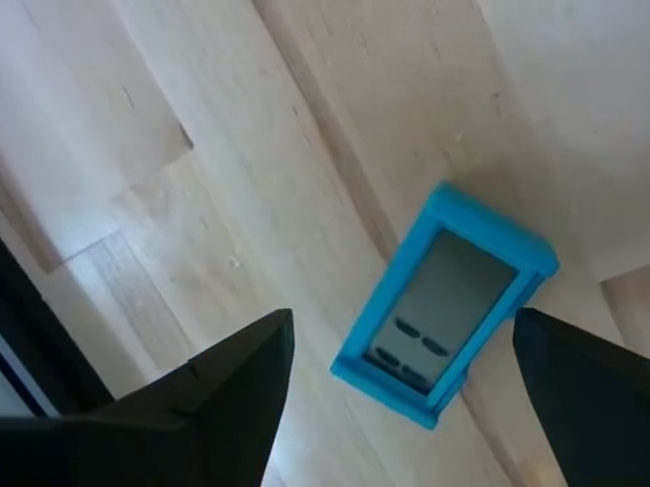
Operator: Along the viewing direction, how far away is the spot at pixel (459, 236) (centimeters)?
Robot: About 10 cm from the camera.
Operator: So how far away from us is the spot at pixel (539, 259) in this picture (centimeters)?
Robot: About 9 cm.
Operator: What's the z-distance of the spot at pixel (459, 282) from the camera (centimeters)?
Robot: The camera is 10 cm from the spot at pixel (459, 282).
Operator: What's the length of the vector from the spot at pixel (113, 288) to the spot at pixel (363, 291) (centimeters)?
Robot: Just about 9 cm.
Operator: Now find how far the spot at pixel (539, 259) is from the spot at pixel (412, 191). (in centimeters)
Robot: Estimated: 4 cm.
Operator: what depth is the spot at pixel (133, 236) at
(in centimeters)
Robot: 15 cm from the camera.
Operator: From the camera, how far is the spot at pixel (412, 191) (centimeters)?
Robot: About 11 cm.
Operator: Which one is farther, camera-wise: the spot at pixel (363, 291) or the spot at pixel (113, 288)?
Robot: The spot at pixel (113, 288).
